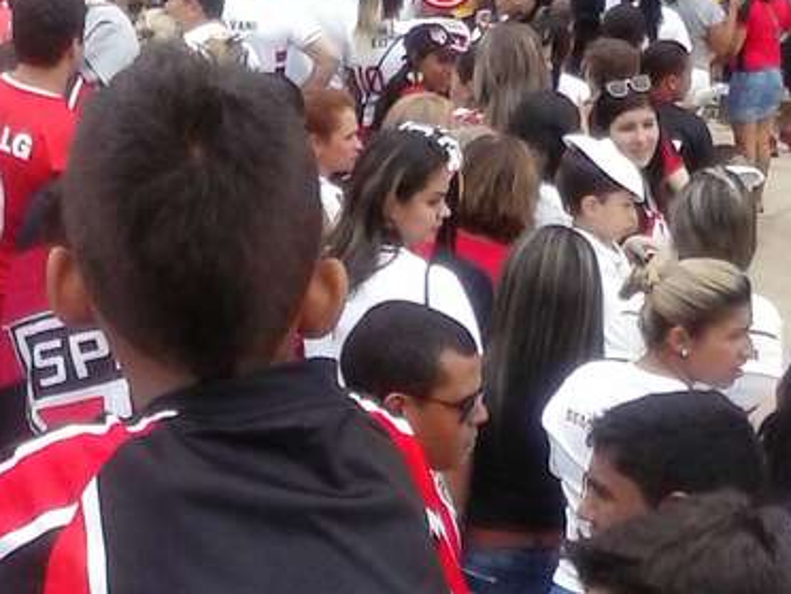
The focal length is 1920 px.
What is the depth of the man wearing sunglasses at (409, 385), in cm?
378.9
